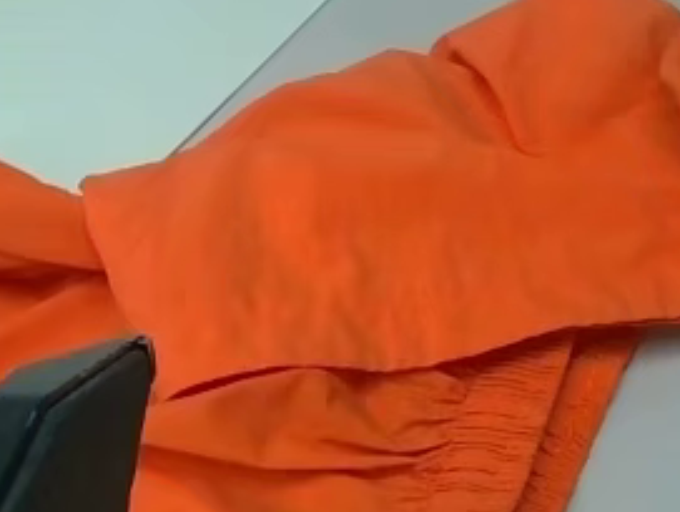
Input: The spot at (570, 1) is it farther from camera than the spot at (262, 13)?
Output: no
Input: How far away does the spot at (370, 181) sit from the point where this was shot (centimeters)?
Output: 32.7 cm
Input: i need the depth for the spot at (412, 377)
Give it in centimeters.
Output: 29.0 cm
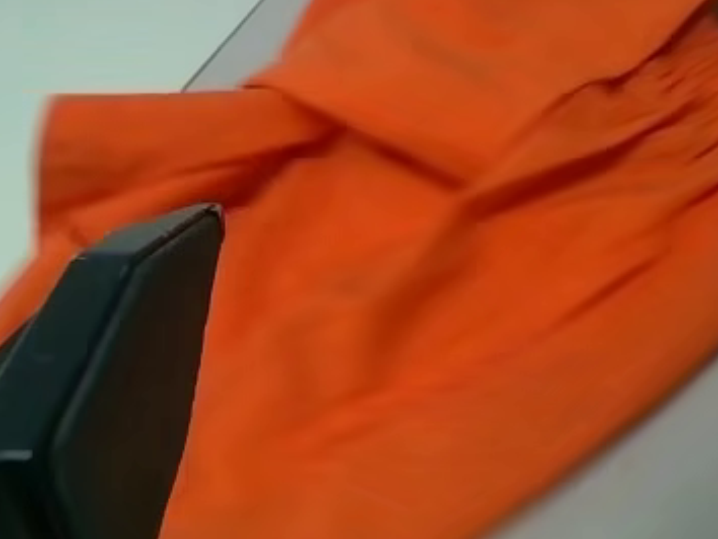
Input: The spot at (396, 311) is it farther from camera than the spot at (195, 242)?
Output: yes
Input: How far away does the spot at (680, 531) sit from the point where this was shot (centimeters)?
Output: 21.1 cm
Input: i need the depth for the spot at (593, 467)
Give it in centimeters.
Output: 22.6 cm
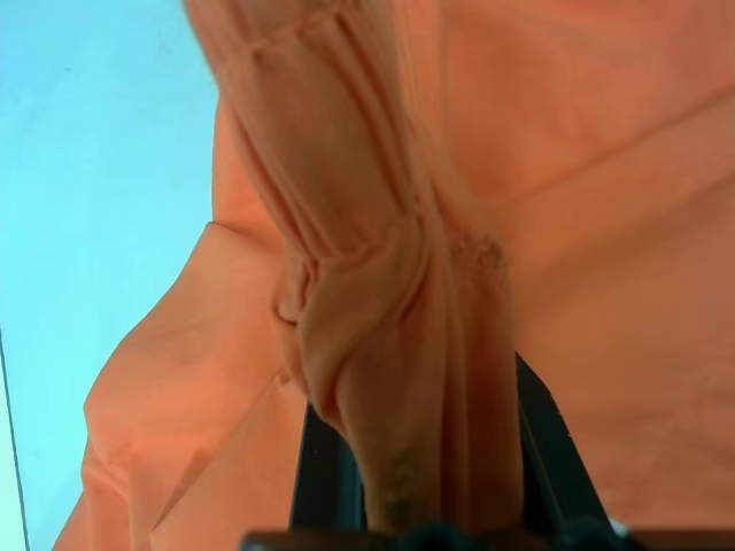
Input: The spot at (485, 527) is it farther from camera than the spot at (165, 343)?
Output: no
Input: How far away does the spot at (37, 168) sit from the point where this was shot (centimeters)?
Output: 26.0 cm
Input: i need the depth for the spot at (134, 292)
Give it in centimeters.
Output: 22.3 cm
